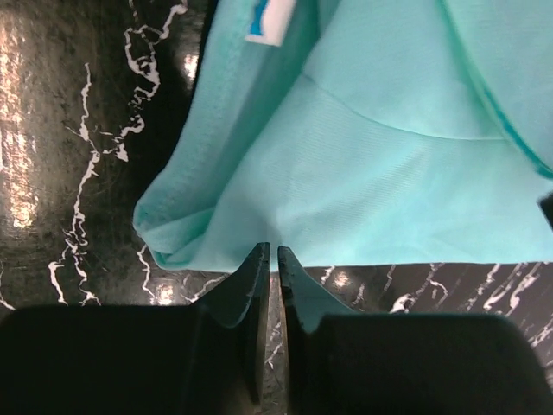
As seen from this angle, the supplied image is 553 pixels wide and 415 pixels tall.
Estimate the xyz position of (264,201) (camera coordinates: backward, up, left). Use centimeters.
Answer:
(-14.1, 0.4, 0.5)

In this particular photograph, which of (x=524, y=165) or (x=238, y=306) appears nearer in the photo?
(x=238, y=306)

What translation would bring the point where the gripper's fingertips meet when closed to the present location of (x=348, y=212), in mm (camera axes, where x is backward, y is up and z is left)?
(-12, 19, -36)

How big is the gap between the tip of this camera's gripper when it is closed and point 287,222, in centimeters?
1.5

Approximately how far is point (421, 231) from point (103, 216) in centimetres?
16.7

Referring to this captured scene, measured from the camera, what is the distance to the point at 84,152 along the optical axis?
11.8cm

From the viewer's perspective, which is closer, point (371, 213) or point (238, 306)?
point (238, 306)

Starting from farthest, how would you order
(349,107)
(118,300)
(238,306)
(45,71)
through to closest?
(118,300) > (349,107) > (45,71) > (238,306)

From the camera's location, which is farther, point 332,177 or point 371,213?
point 371,213

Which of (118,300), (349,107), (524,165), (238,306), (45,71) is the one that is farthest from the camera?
(524,165)

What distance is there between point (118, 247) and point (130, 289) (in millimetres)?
24

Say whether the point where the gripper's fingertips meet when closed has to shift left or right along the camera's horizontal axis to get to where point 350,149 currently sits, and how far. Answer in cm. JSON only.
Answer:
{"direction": "right", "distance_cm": 3.2}

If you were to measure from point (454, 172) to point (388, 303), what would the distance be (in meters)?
0.12

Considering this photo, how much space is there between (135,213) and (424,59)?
0.13 metres

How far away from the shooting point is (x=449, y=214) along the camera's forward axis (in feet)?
0.65

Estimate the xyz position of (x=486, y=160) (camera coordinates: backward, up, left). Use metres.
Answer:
(-0.180, 0.027, -0.113)

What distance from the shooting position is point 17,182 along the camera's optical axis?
0.375 ft

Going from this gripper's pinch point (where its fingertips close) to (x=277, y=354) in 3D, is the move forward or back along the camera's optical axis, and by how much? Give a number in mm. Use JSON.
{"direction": "forward", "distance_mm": 79}

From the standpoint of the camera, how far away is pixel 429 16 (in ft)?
0.41

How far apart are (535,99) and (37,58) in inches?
7.94

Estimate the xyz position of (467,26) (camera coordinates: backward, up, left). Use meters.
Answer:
(-0.132, 0.073, -0.076)

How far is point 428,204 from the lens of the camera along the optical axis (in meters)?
0.18

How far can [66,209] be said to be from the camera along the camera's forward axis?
0.12 m

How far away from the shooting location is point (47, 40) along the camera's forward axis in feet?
0.32

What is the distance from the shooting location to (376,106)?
0.14 metres

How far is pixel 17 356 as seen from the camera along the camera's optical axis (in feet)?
0.10

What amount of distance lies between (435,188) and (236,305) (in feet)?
0.45
